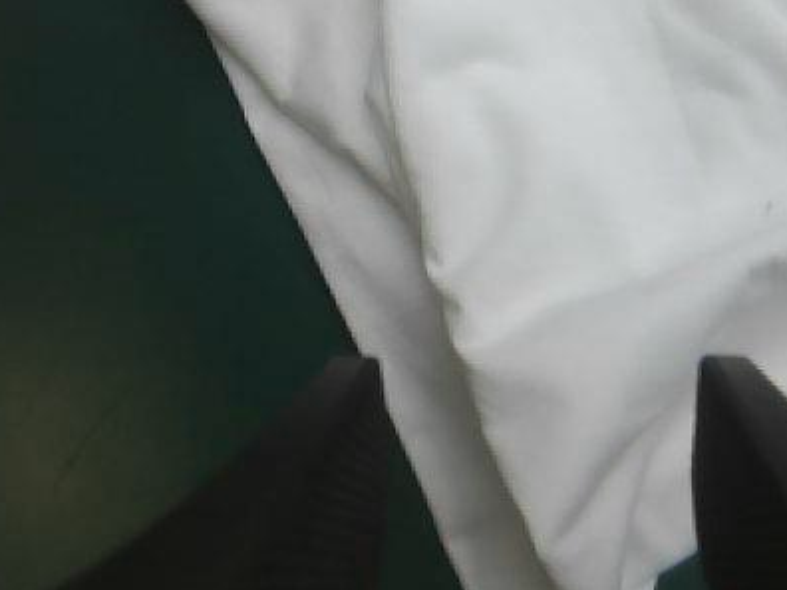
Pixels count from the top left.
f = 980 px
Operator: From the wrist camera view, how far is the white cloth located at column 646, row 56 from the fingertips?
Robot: ~18.7 cm.
